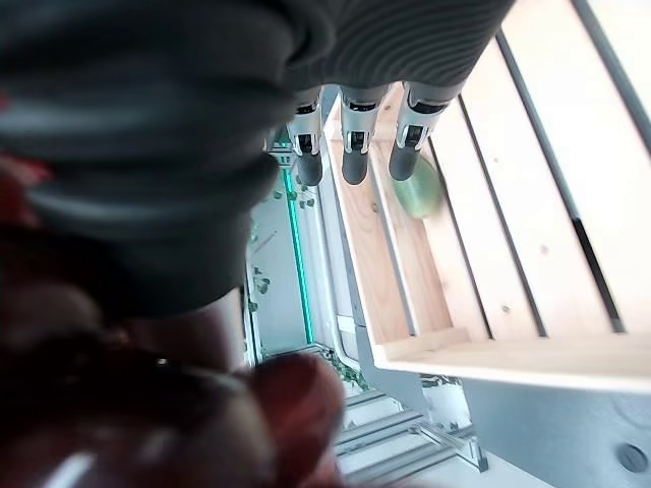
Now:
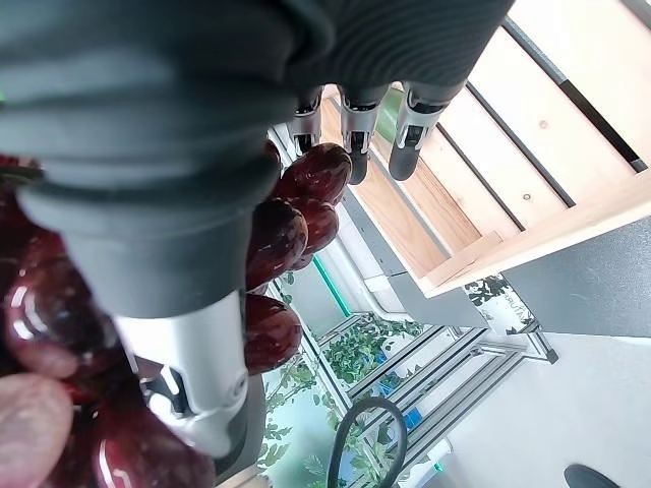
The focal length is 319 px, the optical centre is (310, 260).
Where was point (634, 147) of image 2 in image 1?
[618, 307]
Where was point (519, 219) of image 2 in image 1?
[491, 327]
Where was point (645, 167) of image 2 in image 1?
[623, 330]
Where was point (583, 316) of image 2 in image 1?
[517, 446]
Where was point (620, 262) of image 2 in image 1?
[570, 409]
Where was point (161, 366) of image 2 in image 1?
out of view
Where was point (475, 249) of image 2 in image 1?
[441, 338]
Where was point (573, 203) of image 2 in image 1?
[545, 334]
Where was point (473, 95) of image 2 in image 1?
[491, 193]
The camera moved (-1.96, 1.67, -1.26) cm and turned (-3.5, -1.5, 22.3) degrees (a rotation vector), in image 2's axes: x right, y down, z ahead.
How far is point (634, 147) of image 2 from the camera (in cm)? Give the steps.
Match in image 1: (618, 307)
Lens distortion: small
With the camera's turn undone = (618, 307) rotated by (3.5, 1.5, -22.3) degrees = (627, 163)
Shift in y = 163 - 147 = 16 px
Pixels from centre = 163 - 260 = -97 px
Depth = (focal length · move down - pixels from centre · move ahead) / shift = (319 · 1.67 - (-97) · (-1.26)) / 16 = (532.73 - 122.22) / 16 = 410.51 / 16 = 25.7 cm
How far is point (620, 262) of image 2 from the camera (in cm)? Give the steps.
Match in image 1: (570, 409)
Lens distortion: small
With the camera's turn undone = (570, 409) rotated by (3.5, 1.5, -22.3) degrees = (614, 279)
Shift in y = 279 - 262 = 17 px
Pixels from centre = 279 - 260 = 19 px
Depth = (focal length · move down - pixels from centre · move ahead) / shift = (319 · 1.67 - 19 · (-1.26)) / 17 = (532.73 - (-23.94)) / 17 = 556.67 / 17 = 32.7 cm
